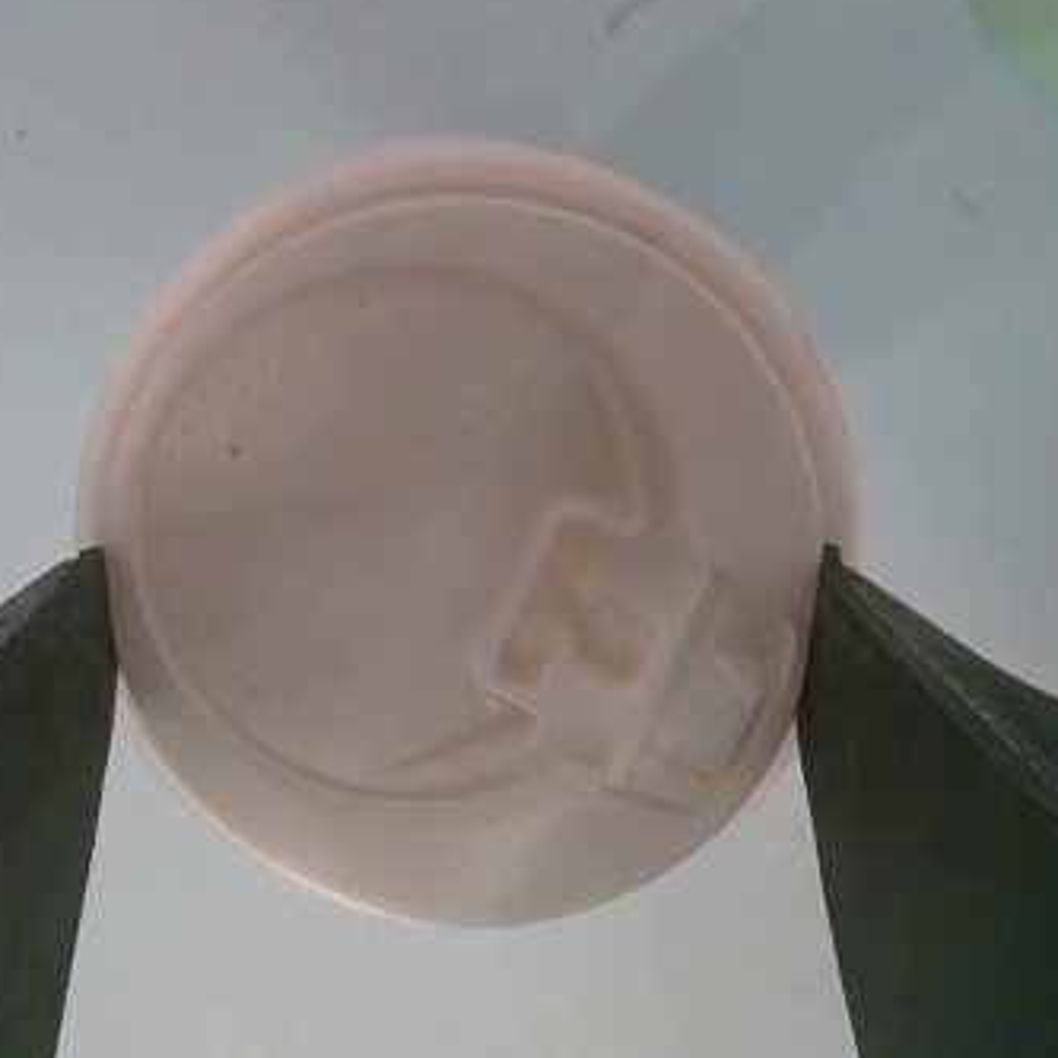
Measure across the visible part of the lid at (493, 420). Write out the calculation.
Physical size: about 8.3 cm
Endpoints: (338, 893), (578, 162)
Size in pixels = sqrt((578 - 338)^2 + (893 - 162)^2) = 769 px
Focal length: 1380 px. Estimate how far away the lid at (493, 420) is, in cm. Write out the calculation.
Distance = focal length * physical size / size in pixels = 1380 * 8.3 / 769 = 14.9 cm
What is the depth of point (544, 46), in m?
0.303
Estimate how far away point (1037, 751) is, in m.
0.094
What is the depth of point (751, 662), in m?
0.147
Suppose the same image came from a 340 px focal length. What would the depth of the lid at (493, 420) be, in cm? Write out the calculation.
Distance = focal length * physical size / size in pixels = 340 * 8.3 / 769 = 3.7 cm
